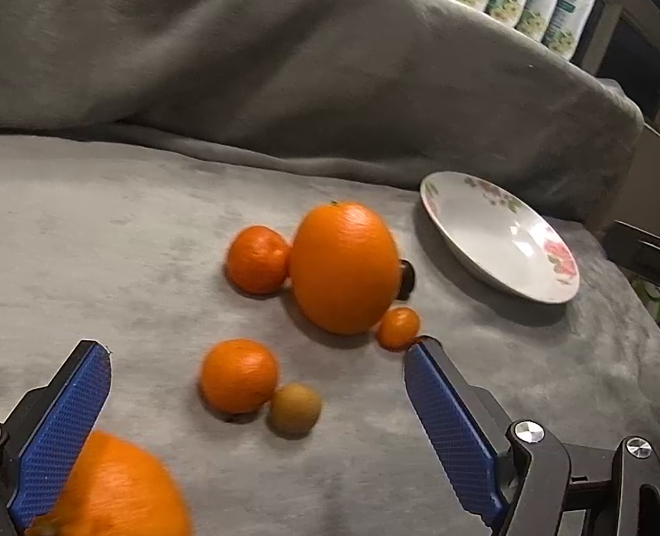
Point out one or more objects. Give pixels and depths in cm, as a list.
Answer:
- tangerine (257,259): 24.2 cm
- brownish fruit (297,409): 18.6 cm
- grey blanket (58,268): 20.9 cm
- tiny orange fruit (398,326): 25.6 cm
- white floral plate (496,240): 40.4 cm

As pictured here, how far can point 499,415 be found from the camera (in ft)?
0.283

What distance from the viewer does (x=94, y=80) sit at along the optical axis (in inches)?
10.59

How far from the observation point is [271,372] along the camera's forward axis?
19.1 centimetres

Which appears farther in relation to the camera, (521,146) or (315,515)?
(521,146)

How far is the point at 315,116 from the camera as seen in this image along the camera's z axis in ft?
1.176

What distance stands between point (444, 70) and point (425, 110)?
44 mm

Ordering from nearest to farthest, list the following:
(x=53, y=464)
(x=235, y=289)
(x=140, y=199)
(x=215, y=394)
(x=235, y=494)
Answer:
(x=53, y=464) < (x=235, y=494) < (x=215, y=394) < (x=235, y=289) < (x=140, y=199)

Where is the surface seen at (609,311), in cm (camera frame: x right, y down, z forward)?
(31.4, 5.4, 40.0)

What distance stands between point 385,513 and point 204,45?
0.323m

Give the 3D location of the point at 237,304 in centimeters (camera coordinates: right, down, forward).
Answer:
(-5.4, 2.2, 24.4)

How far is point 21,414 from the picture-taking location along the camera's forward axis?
0.227ft

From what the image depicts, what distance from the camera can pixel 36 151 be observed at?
0.269 m

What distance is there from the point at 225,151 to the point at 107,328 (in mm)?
209

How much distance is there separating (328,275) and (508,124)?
1.035 feet

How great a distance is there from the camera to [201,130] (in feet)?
1.145

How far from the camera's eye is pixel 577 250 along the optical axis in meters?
0.475

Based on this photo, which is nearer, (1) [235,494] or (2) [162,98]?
(1) [235,494]
